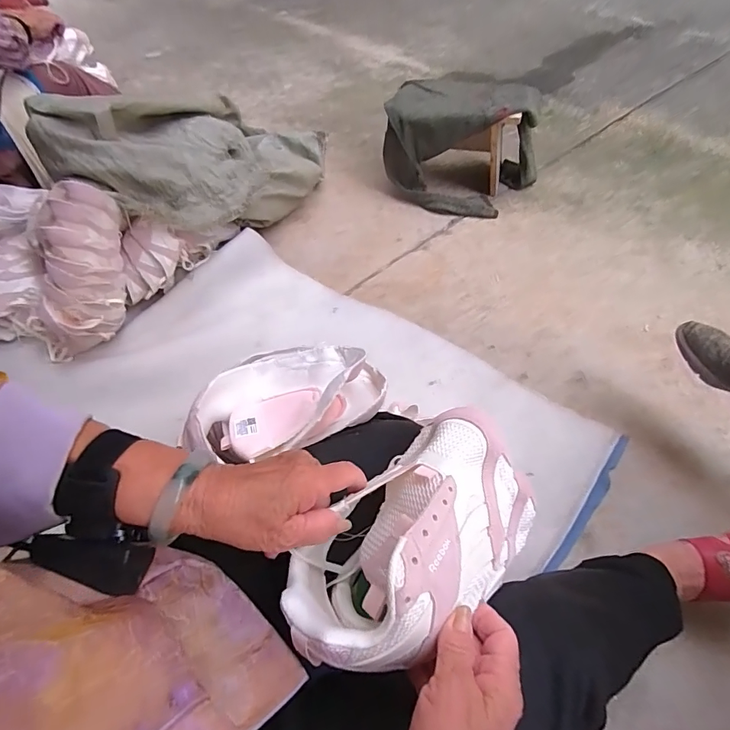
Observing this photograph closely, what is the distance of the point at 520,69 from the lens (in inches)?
68.95

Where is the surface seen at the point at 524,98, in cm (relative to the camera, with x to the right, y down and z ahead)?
(40.5, -67.4, 107.9)

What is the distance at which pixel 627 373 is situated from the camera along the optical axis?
88.3 cm

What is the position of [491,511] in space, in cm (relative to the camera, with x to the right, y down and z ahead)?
(9.5, 11.1, 32.2)

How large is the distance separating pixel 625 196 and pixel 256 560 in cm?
138.9

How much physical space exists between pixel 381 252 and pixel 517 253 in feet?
1.173

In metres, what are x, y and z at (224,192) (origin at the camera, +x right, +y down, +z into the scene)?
(-0.346, -0.427, 1.051)

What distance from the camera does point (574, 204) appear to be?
1.218 m

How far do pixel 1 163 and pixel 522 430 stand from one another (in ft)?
4.507

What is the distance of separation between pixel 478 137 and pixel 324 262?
531 mm

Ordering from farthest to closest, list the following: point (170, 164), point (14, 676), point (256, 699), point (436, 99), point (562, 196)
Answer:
point (562, 196) > point (436, 99) > point (170, 164) > point (256, 699) > point (14, 676)

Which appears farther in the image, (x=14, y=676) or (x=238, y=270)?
(x=238, y=270)

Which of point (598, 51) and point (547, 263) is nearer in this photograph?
point (547, 263)

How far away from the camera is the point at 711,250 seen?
1082 millimetres

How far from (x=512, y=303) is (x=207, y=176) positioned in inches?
31.38

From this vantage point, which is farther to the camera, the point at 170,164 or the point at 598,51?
the point at 598,51

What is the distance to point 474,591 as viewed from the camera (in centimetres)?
29.6

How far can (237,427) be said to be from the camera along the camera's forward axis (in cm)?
48.2

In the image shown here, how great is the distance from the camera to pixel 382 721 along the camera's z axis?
329 mm

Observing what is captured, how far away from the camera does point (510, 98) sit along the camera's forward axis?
109.7 cm

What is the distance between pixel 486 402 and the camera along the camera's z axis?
2.813 ft

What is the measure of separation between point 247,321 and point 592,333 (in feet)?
2.601

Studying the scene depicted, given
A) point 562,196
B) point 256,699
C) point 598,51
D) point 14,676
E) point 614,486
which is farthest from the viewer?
point 598,51
